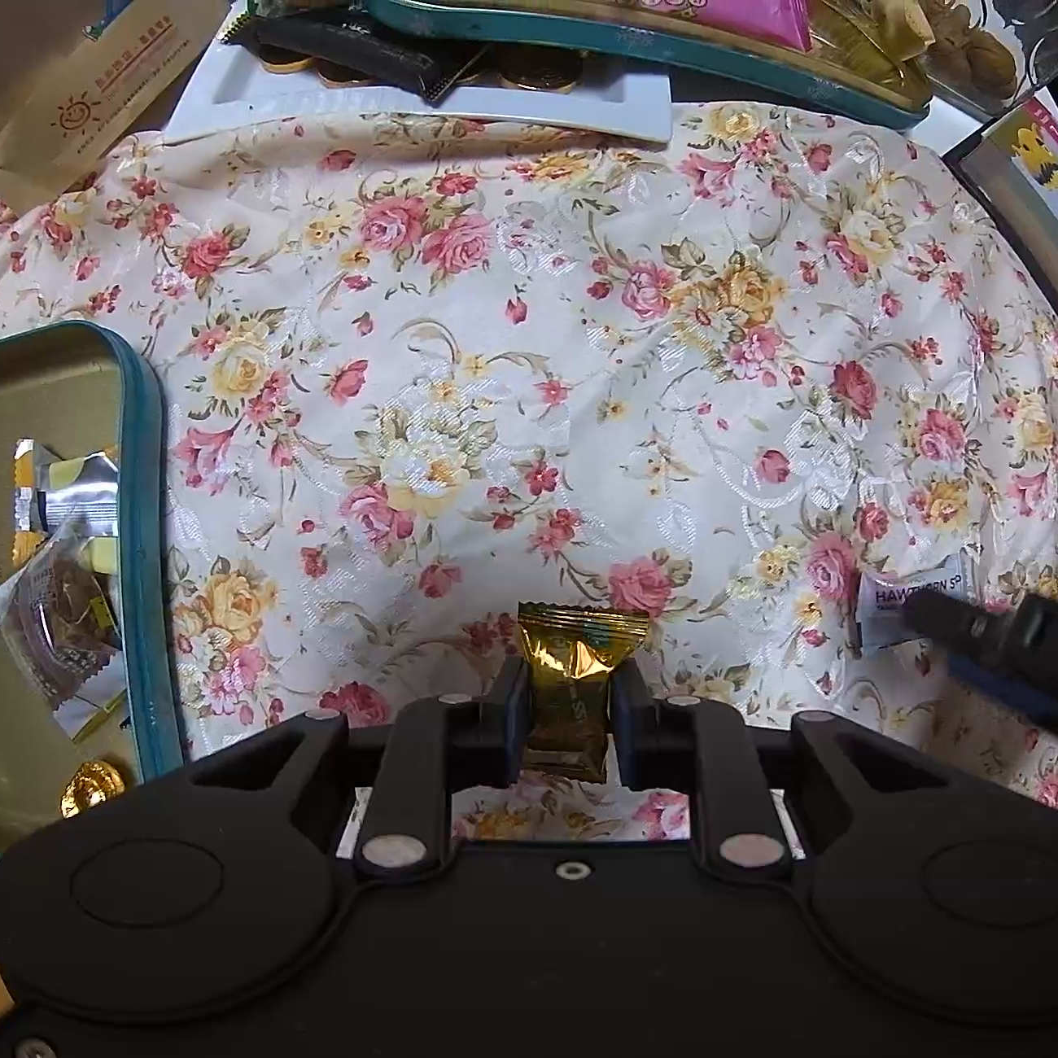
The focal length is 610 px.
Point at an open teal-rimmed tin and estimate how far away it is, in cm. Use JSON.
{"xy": [137, 530], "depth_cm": 16.4}
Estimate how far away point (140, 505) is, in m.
0.167
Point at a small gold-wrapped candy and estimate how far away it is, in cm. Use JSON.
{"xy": [574, 692], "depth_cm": 14.0}
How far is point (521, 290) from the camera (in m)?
0.211
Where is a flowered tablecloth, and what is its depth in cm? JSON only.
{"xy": [570, 366], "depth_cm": 21.3}
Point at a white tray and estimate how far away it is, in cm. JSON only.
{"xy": [452, 104], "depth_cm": 19.7}
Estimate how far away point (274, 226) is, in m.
0.199
